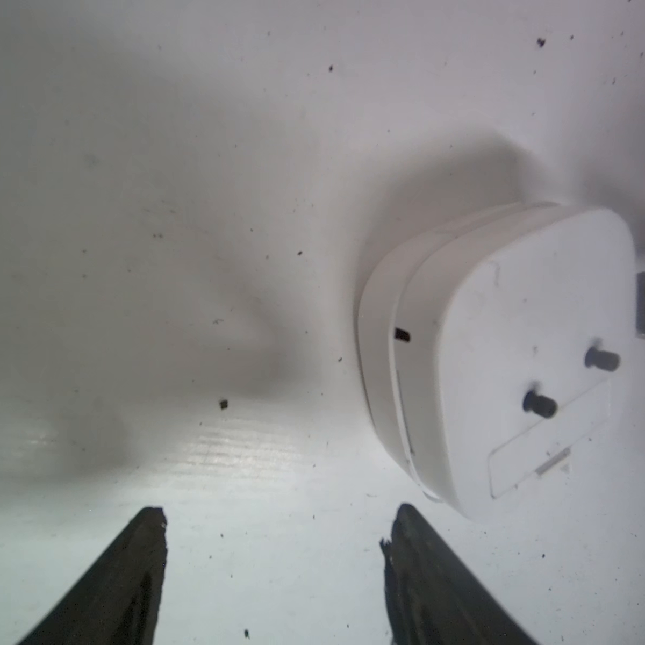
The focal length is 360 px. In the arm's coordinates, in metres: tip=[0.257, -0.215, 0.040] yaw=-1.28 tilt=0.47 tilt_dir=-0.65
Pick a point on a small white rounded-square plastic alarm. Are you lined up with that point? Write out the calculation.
Small white rounded-square plastic alarm: at (497, 336)
Going straight down, the gripper lands at: (245, 456)
Gap right in the image ≈ 0.062 m
Gap up in the image ≈ 0.043 m
Image right, in the arm's axes = (cos(yaw), sin(yaw)) = (cos(-1.28), sin(-1.28)) = (0.287, -0.958)
Image up, in the arm's axes = (-sin(yaw), cos(yaw)) = (0.958, 0.287)
Move = gap right * image right + gap up * image up = 0.062 * (0.287, -0.958) + 0.043 * (0.958, 0.287) = (0.059, -0.047) m
New position = tip + move = (0.257, -0.215) + (0.059, -0.047) = (0.316, -0.262) m
Distance to move = sqrt(0.059^2 + (-0.047)^2) = 0.075 m
Lined up (within 0.02 m)? 0.075 >= 0.02, so no
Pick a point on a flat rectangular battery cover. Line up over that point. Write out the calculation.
Flat rectangular battery cover: at (552, 441)
Going straight down, the gripper lands at: (245, 456)
Gap right in the image ≈ 0.094 m
Gap up in the image ≈ 0.006 m
Image right, in the arm's axes = (cos(yaw), sin(yaw)) = (cos(-1.28), sin(-1.28)) = (0.287, -0.958)
Image up, in the arm's axes = (-sin(yaw), cos(yaw)) = (0.958, 0.287)
Move = gap right * image right + gap up * image up = 0.094 * (0.287, -0.958) + 0.006 * (0.958, 0.287) = (0.033, -0.088) m
New position = tip + move = (0.257, -0.215) + (0.033, -0.088) = (0.290, -0.303) m
Distance to move = sqrt(0.033^2 + (-0.088)^2) = 0.094 m
Already lined up (within 0.02 m)? 0.094 >= 0.02, so no
